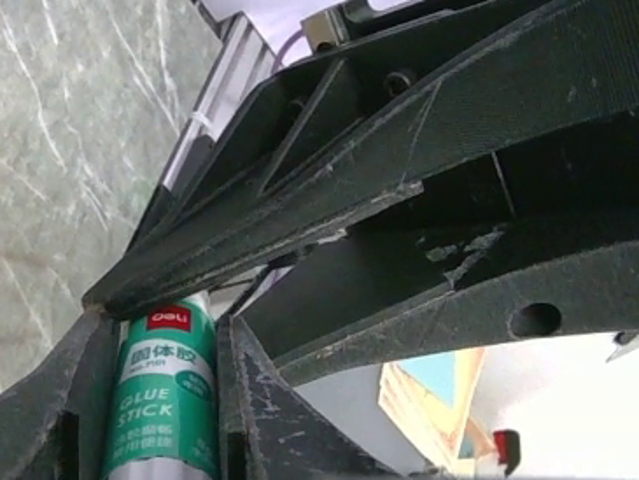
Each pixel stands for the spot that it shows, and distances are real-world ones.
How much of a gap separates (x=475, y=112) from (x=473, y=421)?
162.0 cm

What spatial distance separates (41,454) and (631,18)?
0.110m

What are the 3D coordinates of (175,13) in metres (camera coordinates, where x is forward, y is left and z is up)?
(0.712, 0.139, 0.217)

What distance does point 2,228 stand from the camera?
1.577 feet

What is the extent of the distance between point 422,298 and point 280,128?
5.7cm

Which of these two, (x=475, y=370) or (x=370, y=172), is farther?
(x=475, y=370)

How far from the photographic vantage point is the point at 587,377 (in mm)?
1555

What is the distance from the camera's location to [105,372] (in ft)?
0.345

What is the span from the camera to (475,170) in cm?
17.0

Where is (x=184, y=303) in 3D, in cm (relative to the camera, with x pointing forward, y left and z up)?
(14.6, 2.7, -1.3)

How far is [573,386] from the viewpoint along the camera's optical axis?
158.1 centimetres

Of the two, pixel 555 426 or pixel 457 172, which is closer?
pixel 457 172

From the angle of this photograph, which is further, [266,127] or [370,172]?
[266,127]

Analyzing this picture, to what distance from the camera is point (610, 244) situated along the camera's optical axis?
146 millimetres

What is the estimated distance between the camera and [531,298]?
15.2 centimetres

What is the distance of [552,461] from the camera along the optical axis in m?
1.792

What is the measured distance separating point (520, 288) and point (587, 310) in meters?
0.013

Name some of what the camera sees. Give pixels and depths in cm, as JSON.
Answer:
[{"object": "green glue stick", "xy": [163, 419], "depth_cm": 11.3}]
